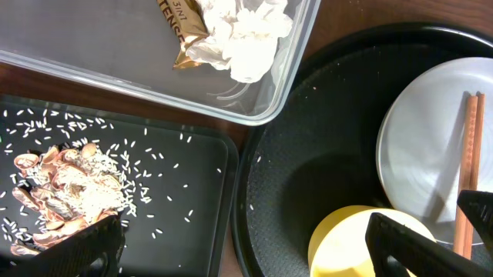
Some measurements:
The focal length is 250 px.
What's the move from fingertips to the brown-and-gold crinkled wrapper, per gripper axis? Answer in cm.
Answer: left: 4.9 centimeters; up: 6.5 centimeters; forward: 16.4 centimeters
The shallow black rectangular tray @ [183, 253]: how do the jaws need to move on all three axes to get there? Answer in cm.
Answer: left: 6.5 centimeters; down: 14.8 centimeters; forward: 10.9 centimeters
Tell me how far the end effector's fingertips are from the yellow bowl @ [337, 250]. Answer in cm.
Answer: approximately 20.8 centimeters
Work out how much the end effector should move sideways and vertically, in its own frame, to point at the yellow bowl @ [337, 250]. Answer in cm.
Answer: right: 9.5 centimeters; down: 14.7 centimeters
